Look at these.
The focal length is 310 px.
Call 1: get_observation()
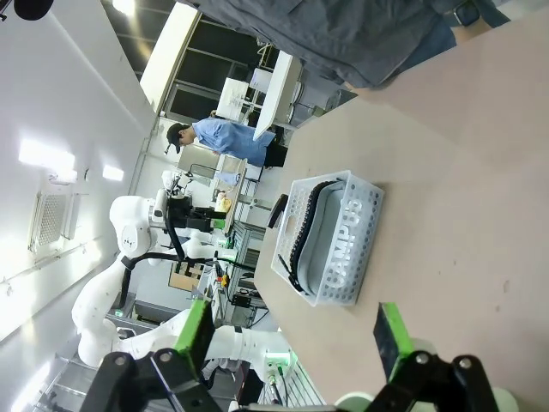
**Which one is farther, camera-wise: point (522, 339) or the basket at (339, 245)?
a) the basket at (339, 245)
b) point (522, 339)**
a

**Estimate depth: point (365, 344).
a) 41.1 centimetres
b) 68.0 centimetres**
a

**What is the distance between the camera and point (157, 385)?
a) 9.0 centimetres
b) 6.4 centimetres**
a

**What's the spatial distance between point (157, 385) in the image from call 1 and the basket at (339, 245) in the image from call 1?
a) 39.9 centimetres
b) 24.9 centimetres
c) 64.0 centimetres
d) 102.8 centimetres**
a

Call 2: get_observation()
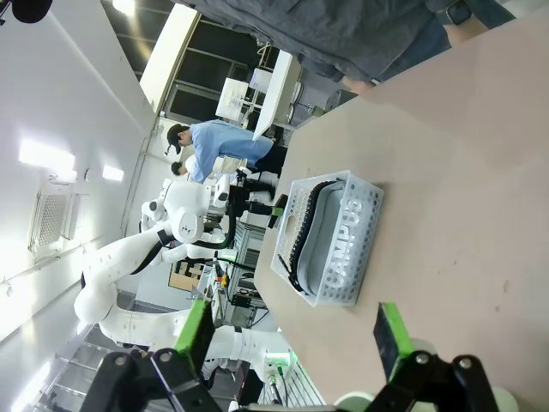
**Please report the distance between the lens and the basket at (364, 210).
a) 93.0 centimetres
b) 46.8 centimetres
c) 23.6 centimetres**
b

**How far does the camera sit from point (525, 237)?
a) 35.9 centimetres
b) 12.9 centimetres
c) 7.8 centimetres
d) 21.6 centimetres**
d

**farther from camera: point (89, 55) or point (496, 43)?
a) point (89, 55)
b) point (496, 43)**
a

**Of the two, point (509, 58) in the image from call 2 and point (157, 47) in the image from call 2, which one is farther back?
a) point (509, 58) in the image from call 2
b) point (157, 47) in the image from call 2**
b

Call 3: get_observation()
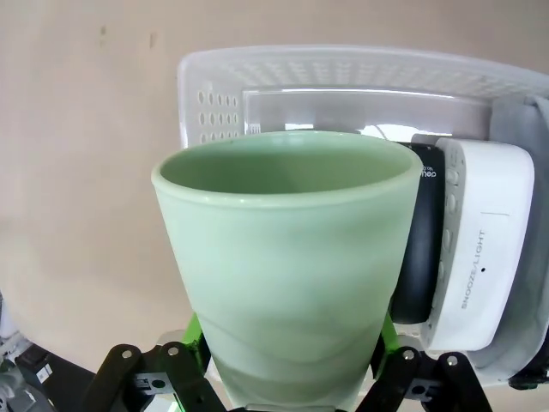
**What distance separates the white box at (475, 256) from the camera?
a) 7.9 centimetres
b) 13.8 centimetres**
b

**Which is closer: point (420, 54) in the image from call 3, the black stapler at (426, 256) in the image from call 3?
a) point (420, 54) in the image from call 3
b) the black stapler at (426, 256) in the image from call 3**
a

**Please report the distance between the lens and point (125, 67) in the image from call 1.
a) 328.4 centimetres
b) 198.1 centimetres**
a

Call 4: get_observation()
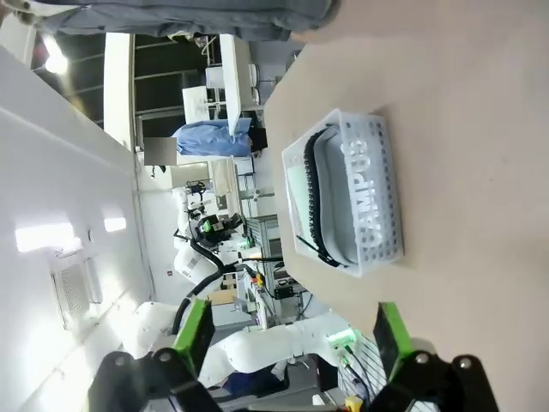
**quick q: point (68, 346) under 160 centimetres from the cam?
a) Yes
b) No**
b

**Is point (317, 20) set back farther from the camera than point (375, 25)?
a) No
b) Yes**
b

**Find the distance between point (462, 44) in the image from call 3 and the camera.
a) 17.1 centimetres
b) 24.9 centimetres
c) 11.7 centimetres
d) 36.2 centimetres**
a

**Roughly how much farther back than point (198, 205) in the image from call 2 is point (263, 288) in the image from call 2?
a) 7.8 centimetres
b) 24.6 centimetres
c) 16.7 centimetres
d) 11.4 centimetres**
c

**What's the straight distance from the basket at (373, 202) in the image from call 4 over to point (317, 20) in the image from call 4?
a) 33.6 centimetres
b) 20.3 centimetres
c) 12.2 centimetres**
a

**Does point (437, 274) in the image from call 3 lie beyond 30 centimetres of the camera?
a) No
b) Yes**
a

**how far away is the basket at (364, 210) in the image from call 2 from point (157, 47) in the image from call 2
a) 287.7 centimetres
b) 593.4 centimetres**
b

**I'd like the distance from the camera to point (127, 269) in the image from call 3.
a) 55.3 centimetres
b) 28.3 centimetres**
b

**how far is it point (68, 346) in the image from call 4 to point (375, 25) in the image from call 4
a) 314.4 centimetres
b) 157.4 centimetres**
a

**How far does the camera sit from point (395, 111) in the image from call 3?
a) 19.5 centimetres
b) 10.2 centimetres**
a

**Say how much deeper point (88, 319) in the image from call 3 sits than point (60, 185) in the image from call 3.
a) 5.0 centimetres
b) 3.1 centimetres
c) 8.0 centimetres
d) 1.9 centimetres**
a

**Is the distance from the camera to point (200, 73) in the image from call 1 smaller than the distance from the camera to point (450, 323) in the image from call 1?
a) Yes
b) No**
b

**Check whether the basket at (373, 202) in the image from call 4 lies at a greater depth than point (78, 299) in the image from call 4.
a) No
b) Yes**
a

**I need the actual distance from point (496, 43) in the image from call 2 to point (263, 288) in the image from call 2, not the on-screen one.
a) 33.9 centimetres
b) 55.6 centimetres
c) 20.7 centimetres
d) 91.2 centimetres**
d

